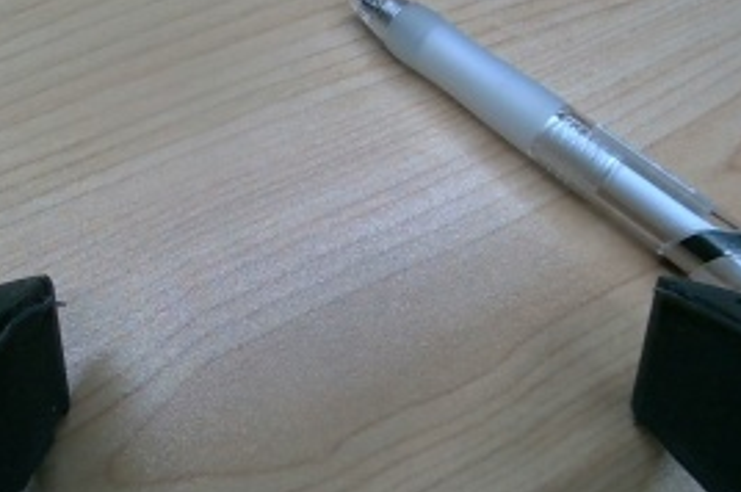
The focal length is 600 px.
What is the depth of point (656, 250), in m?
0.108
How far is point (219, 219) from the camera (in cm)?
11.3
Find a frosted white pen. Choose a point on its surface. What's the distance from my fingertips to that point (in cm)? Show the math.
Where the fingertips would meet: pixel (341, 305), depth ~ 11.4 cm
Frosted white pen: pixel (723, 258), depth ~ 10.1 cm
Forward = object depth - fingertip depth = 10.1 - 11.4 = -1.3 cm
Right of the fingertips ~ 6.4 cm
Down from the fingertips ~ -0.9 cm
Total distance = sqrt(forward**2 + right**2 + down**2) = sqrt((-1.3)**2 + 6.4**2 + (-0.9)**2) = 6.6 cm
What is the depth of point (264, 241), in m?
0.111
